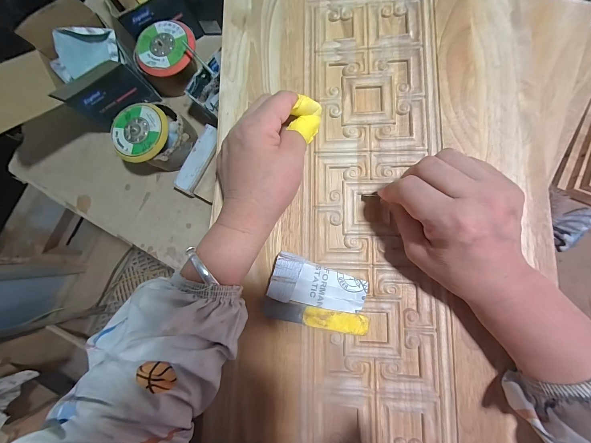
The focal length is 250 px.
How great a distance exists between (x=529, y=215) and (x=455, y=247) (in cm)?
12.6

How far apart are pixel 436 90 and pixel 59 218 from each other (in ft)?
4.896

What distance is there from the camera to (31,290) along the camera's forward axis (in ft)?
3.751

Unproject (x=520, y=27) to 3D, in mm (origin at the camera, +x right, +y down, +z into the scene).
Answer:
(227, -197, 258)

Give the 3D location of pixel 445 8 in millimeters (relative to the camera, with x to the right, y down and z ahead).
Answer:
(158, -225, 269)

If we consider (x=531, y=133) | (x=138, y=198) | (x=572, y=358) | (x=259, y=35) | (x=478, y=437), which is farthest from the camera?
(x=138, y=198)

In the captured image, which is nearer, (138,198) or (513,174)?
(513,174)

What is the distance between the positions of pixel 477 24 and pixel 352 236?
25.5cm

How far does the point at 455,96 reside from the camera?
10.14 inches

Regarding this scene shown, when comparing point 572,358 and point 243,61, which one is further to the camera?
point 243,61

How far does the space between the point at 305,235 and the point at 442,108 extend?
189mm

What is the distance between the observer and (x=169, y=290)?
199mm

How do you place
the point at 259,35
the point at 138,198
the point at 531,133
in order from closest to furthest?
the point at 531,133, the point at 259,35, the point at 138,198

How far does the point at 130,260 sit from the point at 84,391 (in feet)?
4.230

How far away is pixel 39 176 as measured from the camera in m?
0.576

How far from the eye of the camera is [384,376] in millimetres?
237

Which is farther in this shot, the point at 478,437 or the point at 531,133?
the point at 531,133

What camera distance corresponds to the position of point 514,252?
0.192m

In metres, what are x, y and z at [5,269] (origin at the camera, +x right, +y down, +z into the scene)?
(-1.121, 0.185, 0.985)

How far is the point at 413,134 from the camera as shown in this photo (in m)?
0.261

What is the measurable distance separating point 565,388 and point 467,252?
119mm

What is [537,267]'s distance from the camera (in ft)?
0.766

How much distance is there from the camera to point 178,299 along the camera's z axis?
192 mm
